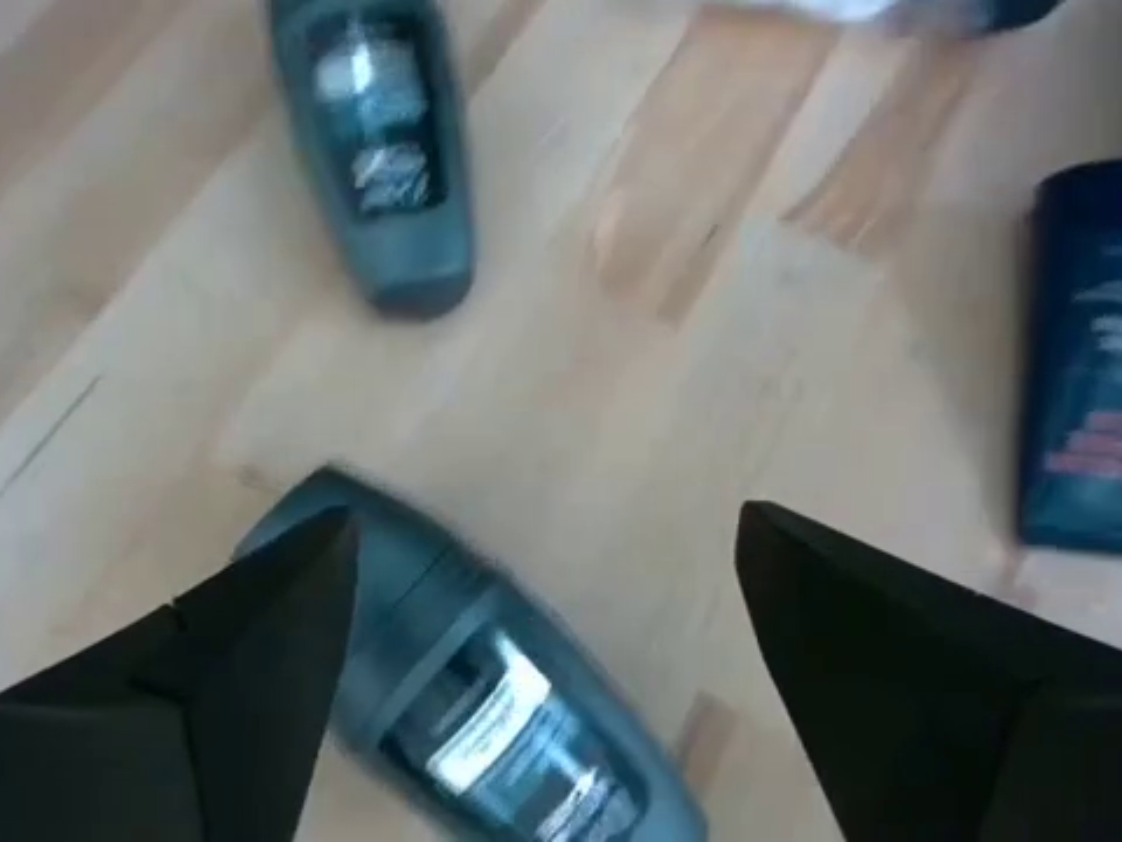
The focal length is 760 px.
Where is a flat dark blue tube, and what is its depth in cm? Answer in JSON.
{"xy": [1102, 354], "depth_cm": 19.2}
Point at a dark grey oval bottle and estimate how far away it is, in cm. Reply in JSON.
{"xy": [475, 700], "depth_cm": 13.9}
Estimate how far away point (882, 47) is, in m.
0.245
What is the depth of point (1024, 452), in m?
0.197
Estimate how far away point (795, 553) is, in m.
0.091
